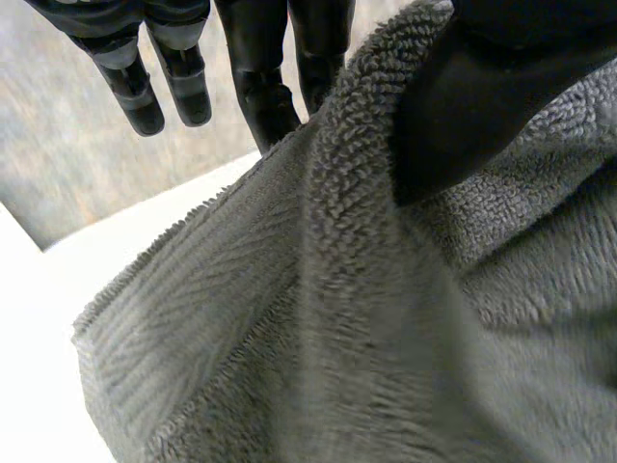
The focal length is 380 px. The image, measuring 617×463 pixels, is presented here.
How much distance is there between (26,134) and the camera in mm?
550

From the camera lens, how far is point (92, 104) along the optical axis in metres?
0.556

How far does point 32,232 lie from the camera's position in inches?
23.63

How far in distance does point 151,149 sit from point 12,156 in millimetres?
196

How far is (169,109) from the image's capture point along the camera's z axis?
583 mm

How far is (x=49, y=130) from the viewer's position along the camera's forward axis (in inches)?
21.85

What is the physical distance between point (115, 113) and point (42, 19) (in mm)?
139

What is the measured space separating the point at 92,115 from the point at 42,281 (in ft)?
0.846

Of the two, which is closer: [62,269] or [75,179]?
[62,269]

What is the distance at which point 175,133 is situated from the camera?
600 mm

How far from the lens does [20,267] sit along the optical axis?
0.528m

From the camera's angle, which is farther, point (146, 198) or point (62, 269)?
point (146, 198)

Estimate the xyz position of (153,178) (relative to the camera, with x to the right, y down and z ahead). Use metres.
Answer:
(-0.255, -0.092, 0.618)

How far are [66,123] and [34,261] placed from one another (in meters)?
0.209

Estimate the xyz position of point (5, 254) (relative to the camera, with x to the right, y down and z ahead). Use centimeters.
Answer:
(-41.5, 2.7, 51.2)

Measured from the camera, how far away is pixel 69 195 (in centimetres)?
59.6

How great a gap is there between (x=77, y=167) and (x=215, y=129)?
0.220 metres

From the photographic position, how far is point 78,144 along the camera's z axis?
22.48 inches

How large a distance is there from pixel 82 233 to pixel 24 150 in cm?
14.4

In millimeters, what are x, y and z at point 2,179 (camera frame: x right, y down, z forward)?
(-462, -83, 564)
